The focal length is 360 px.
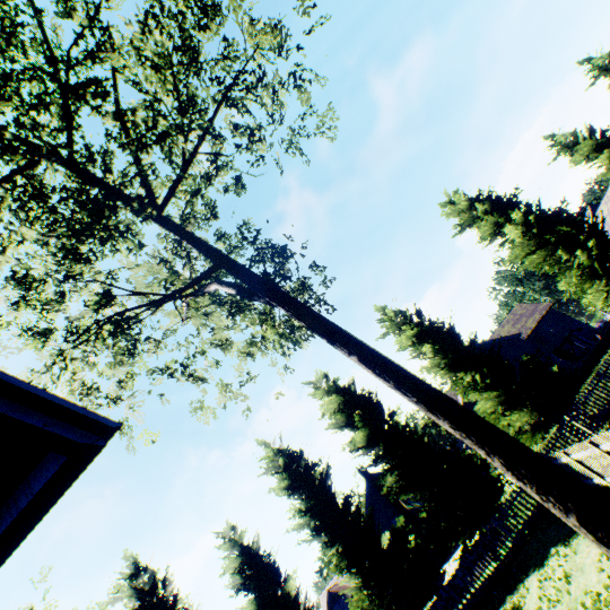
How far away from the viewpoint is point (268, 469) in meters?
21.6

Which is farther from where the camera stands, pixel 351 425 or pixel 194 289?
pixel 351 425

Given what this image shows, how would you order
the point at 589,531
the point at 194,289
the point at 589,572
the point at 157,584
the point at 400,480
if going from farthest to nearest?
the point at 157,584, the point at 400,480, the point at 194,289, the point at 589,572, the point at 589,531

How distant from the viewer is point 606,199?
38.9 meters

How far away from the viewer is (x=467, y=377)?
20604 mm

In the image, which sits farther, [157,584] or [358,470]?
[358,470]

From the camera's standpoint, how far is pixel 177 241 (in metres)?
13.7

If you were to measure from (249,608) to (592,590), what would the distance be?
15.8 metres

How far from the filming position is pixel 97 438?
2081 millimetres

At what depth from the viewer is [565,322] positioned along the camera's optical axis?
51178mm

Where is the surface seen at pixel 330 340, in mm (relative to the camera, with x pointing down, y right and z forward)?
(904, 615, 9107)

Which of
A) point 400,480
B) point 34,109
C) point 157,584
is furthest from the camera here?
point 157,584

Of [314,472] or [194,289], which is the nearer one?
[194,289]

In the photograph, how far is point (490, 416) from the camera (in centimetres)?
2014

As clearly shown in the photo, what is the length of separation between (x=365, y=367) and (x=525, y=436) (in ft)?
49.8

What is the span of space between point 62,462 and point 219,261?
8.76m

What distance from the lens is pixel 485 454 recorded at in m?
7.23

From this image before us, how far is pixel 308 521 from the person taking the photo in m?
19.3

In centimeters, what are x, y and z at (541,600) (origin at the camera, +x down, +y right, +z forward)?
(753, 599, 952)

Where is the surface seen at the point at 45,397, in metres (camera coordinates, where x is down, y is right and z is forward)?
(0.50, -1.41, 1.89)

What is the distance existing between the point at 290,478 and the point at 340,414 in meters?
4.60

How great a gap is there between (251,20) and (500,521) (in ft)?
73.0

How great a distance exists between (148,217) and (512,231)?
70.1 ft
